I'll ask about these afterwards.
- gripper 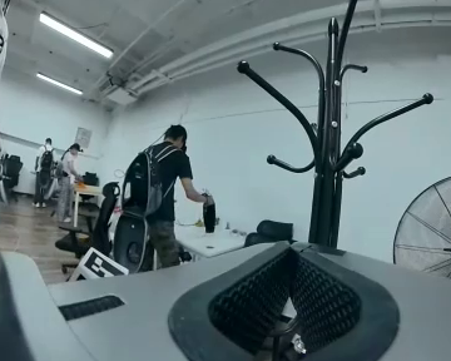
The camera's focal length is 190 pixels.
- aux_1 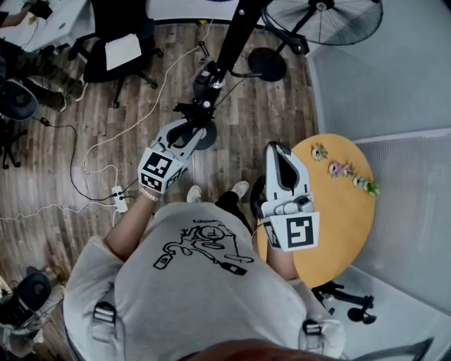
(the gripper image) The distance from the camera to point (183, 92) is 3.0 m.
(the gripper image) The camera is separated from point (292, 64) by 1.8 m.
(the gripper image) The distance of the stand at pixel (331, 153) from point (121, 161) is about 4.6 m.
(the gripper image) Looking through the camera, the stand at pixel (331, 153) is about 0.3 m away.
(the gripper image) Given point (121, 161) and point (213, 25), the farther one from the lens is point (121, 161).
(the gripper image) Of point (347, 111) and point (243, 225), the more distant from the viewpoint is point (243, 225).
